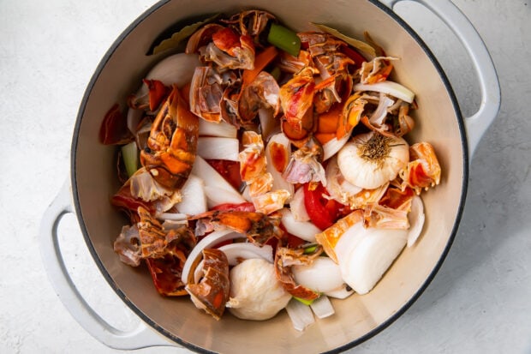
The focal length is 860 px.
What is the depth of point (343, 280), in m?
0.59
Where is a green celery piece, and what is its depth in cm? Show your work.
Position in the image: (130, 158)
Edge pixels: (129, 142), (131, 175)
Size in the image = √((131 - 129)² + (175 - 142)²) = 33 px
True size ≈ 2.3 cm
Depth = focal length · true size / size in the image = 860 · 2.3 / 33 = 59.9 cm
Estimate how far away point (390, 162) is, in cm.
57.7
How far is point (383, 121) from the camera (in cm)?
58.1
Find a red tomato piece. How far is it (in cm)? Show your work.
Position in the image: (319, 207)
Edge pixels: (308, 183), (326, 228)
Size in the image = √((326 - 308)² + (228 - 183)²) = 48 px
True size ≈ 3.4 cm
Depth = focal length · true size / size in the image = 860 · 3.4 / 48 = 60.9 cm
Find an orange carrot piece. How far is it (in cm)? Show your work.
Position in the image: (259, 64)
Edge pixels: (242, 82), (274, 47)
Size in the image = √((274 - 242)² + (82 - 47)²) = 47 px
True size ≈ 3.3 cm
Depth = focal length · true size / size in the image = 860 · 3.3 / 47 = 60.4 cm
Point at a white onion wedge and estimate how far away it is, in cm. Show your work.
Position in the image: (168, 77)
Edge pixels: (127, 119), (191, 54)
Size in the image = √((191 - 127)² + (119 - 54)²) = 91 px
True size ≈ 6.3 cm
Depth = focal length · true size / size in the image = 860 · 6.3 / 91 = 59.5 cm
